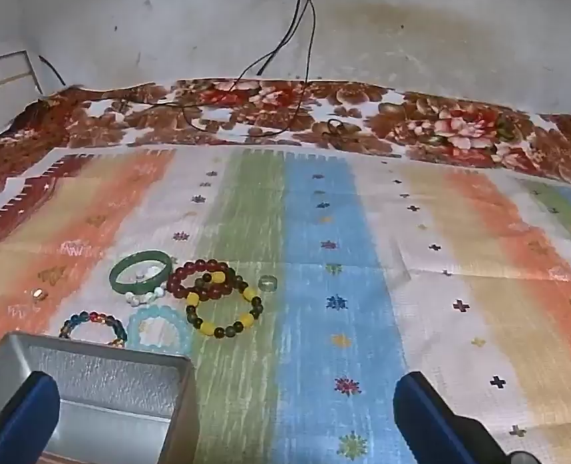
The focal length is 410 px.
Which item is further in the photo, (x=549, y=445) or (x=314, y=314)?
(x=314, y=314)

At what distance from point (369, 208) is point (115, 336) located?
1.371 ft

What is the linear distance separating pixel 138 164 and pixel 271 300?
473 mm

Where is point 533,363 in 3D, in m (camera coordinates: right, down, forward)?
(0.250, 0.121, 0.334)

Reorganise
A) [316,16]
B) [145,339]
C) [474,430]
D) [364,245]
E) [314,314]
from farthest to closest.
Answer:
[316,16] → [364,245] → [314,314] → [145,339] → [474,430]

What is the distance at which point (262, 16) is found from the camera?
1095 millimetres

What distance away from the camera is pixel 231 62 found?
3.836ft

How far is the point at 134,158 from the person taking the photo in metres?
0.79

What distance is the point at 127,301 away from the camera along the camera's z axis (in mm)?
394

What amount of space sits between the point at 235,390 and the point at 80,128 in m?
0.89

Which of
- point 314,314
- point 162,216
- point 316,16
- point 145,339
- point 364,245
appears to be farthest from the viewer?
point 316,16

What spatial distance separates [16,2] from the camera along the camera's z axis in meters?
1.03

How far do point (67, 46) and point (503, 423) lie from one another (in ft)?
4.91

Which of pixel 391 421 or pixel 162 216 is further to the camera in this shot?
pixel 162 216

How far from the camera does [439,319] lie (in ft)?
1.30

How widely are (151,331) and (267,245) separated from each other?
0.654 ft

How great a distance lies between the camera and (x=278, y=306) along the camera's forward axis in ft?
1.33

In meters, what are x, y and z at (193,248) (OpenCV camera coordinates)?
(-0.112, 0.020, 0.495)

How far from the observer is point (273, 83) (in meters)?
1.16

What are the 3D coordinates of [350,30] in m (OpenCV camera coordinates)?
(0.205, -0.592, 1.092)

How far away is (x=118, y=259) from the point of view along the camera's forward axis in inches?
18.20

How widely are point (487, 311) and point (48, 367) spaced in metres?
0.43

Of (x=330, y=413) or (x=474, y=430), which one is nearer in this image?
(x=474, y=430)
